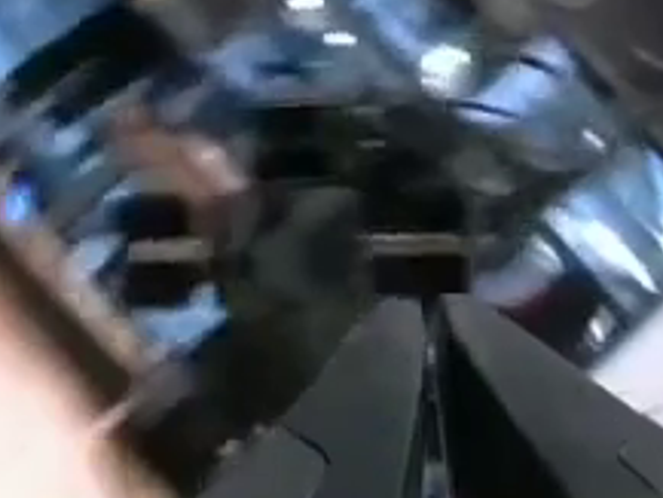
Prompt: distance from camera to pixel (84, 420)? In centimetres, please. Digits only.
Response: 71.2

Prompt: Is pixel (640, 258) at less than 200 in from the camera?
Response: Yes

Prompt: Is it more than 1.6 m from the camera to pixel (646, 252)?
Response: Yes

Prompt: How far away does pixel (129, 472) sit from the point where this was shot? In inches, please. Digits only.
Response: 28.1

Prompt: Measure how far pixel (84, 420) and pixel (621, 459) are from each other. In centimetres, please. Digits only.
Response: 68.1

